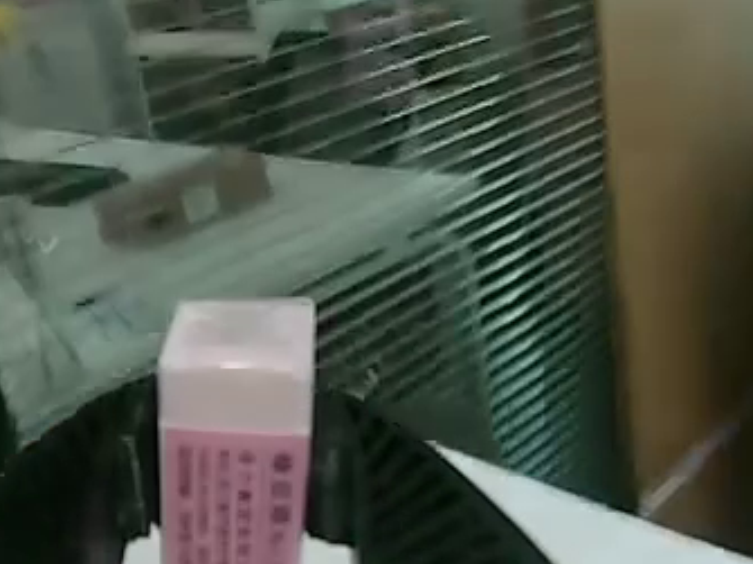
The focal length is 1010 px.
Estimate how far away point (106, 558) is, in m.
0.108
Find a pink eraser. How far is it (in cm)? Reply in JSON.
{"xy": [239, 360], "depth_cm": 12.2}
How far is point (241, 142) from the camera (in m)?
0.868
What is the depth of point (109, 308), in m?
0.804
